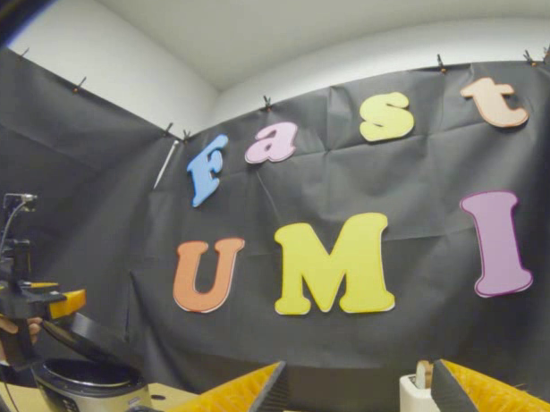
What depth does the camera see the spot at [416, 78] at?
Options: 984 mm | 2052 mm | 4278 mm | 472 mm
984 mm
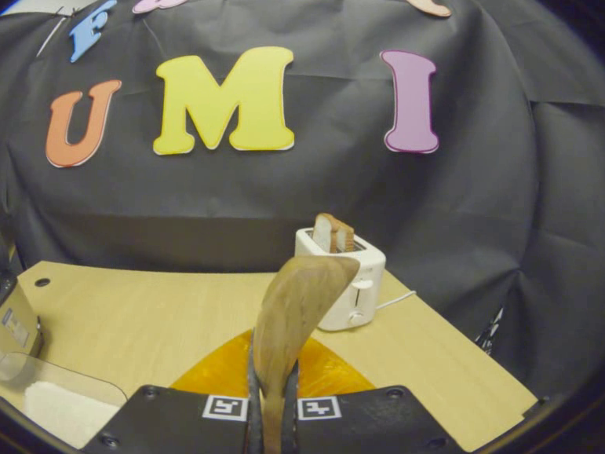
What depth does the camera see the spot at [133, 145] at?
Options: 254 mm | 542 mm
542 mm
